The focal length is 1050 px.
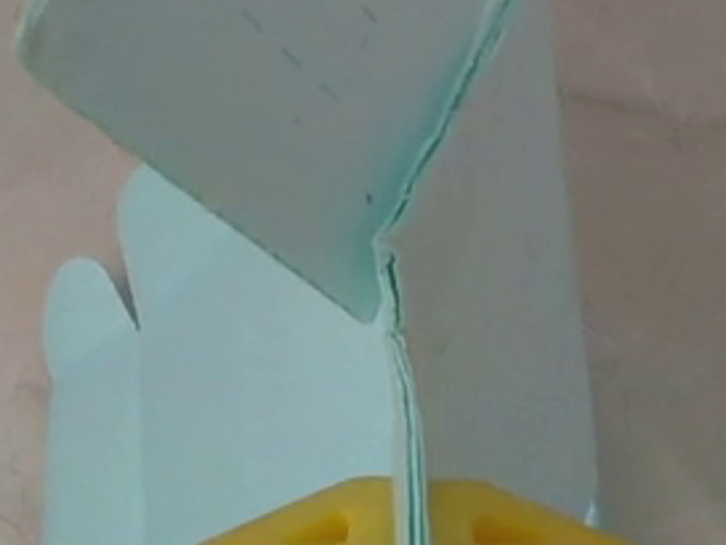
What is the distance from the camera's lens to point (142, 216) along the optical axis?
37.4 cm

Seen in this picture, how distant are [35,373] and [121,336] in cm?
3.3

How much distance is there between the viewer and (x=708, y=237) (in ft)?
1.002

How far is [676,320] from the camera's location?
0.297 m

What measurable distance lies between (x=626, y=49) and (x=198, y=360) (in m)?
0.176

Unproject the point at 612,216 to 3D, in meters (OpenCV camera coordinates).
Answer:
(0.077, -0.017, 0.319)

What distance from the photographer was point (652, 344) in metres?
0.296

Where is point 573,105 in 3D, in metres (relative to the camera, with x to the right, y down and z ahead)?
(0.071, -0.056, 0.345)

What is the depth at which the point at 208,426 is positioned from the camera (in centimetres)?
31.9

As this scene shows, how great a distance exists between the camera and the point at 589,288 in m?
0.310

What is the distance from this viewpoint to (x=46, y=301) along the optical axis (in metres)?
0.373

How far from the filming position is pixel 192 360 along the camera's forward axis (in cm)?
33.3

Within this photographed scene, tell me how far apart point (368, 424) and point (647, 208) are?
0.108 metres

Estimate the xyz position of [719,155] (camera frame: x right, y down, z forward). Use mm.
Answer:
(110, -36, 318)

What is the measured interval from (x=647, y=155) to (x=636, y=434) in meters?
0.092

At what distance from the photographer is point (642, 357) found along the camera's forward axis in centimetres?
29.5
